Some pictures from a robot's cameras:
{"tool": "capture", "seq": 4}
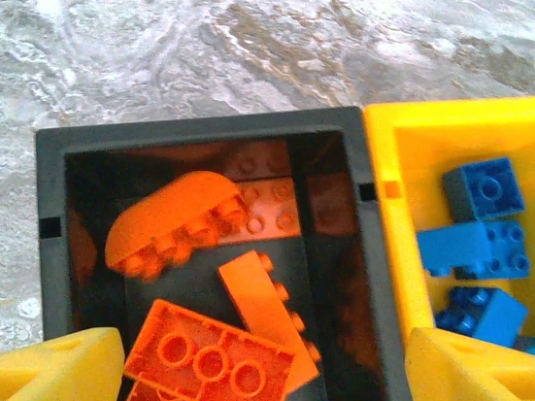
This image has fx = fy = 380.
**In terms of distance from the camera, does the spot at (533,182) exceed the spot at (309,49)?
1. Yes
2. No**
2

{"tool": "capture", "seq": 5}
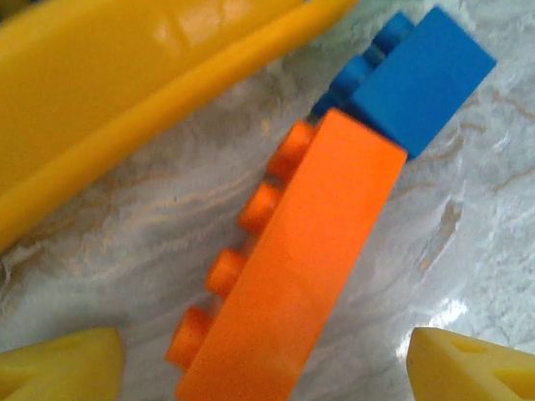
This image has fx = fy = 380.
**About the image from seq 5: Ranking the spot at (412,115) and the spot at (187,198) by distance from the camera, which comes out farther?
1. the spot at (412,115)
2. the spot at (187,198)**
2

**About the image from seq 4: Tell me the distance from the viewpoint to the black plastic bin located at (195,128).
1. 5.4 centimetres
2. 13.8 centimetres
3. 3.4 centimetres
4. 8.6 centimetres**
2

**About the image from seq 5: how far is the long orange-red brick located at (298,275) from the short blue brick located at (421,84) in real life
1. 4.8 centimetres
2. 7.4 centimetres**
1

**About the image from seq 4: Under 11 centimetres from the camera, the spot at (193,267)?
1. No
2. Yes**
1

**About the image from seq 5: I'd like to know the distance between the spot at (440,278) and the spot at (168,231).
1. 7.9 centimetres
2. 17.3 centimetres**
1

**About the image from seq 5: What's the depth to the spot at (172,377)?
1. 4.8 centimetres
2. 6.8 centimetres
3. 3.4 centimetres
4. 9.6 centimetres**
4

